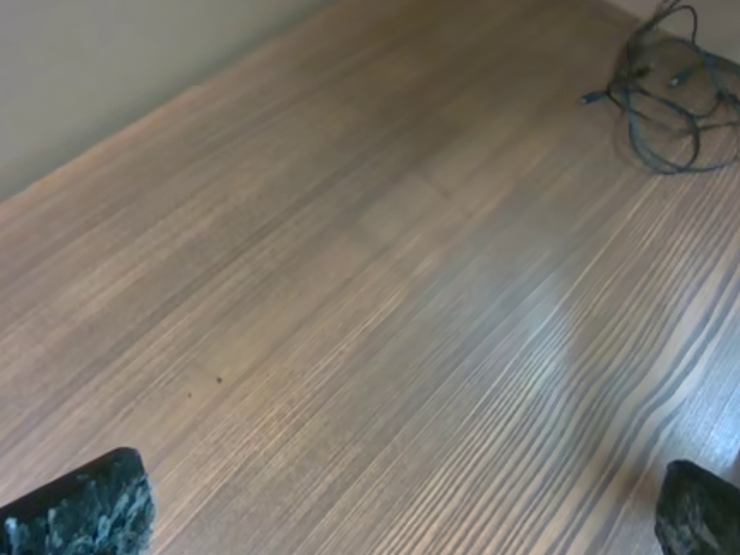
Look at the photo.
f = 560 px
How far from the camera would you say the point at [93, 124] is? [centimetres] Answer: About 64.1 centimetres.
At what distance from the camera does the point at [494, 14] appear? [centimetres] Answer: About 79.3 centimetres.
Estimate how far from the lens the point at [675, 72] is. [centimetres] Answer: About 74.3 centimetres.
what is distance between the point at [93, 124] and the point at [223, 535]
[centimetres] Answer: About 46.6 centimetres.
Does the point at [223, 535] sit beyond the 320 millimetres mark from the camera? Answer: Yes.
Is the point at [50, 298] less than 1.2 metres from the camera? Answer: Yes.
